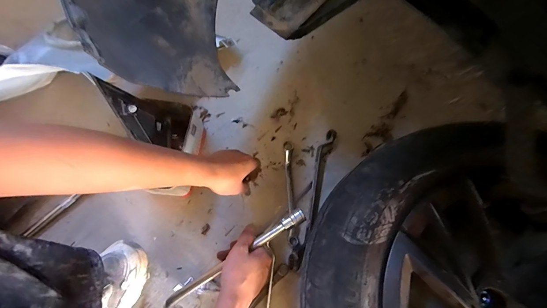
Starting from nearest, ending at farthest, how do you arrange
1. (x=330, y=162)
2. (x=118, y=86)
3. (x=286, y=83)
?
1. (x=118, y=86)
2. (x=330, y=162)
3. (x=286, y=83)

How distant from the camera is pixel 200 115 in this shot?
630 millimetres

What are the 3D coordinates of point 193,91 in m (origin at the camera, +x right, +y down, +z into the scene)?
(-0.099, -0.078, 0.339)

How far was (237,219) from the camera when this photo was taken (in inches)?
22.26

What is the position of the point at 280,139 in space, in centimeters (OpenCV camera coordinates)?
(1.6, -3.4, 61.9)

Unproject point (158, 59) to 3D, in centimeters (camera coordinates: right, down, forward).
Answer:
(-13.8, -11.3, 32.7)

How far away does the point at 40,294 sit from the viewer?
0.319 meters

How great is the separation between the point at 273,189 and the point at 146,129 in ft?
0.917

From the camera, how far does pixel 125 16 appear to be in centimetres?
33.0

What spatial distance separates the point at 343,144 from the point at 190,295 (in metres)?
0.444

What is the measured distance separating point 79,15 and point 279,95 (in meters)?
0.447

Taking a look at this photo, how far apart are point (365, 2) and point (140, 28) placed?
627mm

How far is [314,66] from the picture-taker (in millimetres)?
685

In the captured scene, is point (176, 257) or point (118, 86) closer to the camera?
point (118, 86)

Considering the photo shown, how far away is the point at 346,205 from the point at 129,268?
39.3cm

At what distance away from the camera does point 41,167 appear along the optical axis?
0.765 ft

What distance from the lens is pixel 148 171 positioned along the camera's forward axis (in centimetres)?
31.1

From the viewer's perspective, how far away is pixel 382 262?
1.230 feet

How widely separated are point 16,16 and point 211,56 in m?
0.823

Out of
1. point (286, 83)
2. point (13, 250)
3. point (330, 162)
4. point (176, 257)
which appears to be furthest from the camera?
point (286, 83)

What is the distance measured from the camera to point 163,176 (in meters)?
0.324

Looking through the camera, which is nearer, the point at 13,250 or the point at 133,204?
the point at 13,250

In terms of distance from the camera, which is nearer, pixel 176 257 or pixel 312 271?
pixel 312 271
